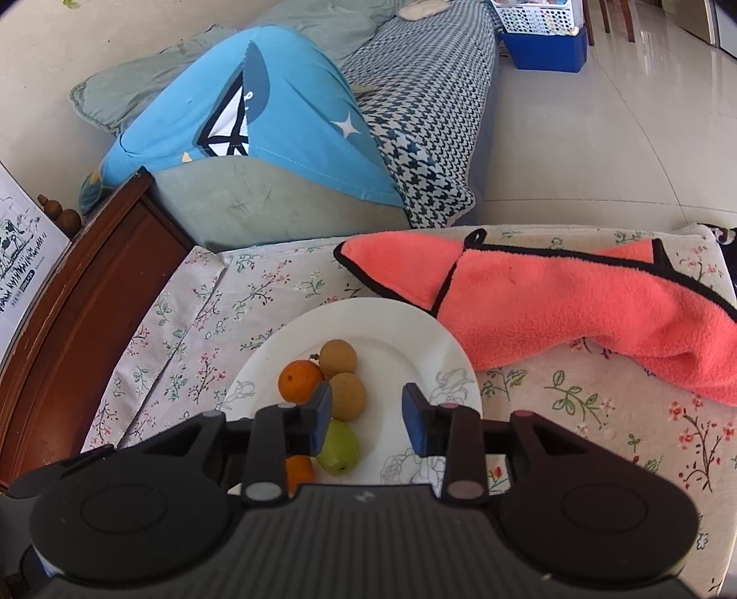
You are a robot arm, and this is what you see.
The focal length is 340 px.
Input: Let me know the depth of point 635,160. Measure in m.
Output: 0.628
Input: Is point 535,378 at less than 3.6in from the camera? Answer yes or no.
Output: no
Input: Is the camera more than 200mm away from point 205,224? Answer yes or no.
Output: yes
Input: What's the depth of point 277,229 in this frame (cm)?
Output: 39.3
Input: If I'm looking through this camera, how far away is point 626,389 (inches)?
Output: 6.0
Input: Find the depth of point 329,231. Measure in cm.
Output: 36.3
